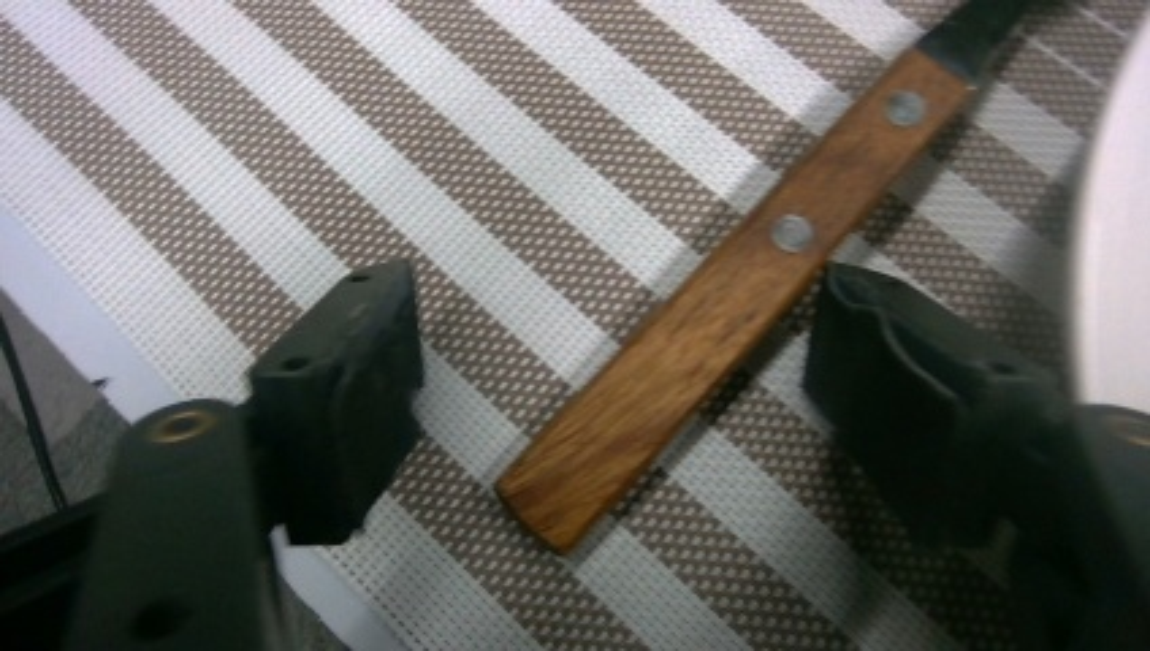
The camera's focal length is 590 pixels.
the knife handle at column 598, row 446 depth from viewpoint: 9.2 centimetres.
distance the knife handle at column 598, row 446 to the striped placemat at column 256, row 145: 8.9 centimetres.
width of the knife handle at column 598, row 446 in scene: 1.5 centimetres.
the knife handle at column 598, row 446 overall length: 10.7 centimetres.
